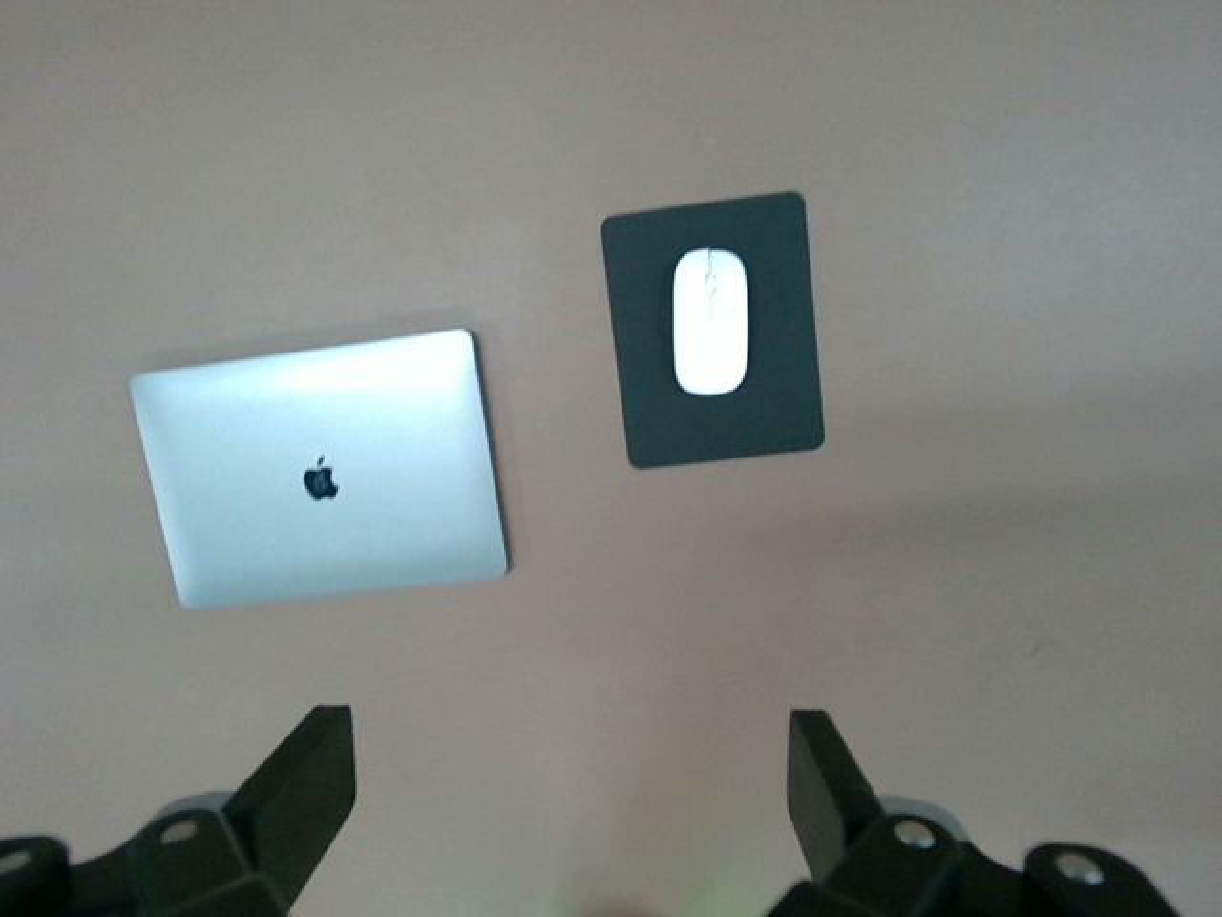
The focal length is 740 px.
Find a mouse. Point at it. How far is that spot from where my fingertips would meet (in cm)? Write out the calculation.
Where the fingertips would meet: at (570, 746), depth ≈ 16.4 cm
Mouse: at (711, 276), depth ≈ 57.7 cm
Forward = object depth - fingertip depth = 57.7 - 16.4 = 41.3 cm
Right of the fingertips ≈ 8.4 cm
Down from the fingertips ≈ -21.1 cm
Straight-line distance = √(forward² + right² + down²) = √(41.3² + 8.4² + (-21.1)²) = 47.1 cm
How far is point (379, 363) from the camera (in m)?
0.619
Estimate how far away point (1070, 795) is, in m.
0.656
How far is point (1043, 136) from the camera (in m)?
0.570
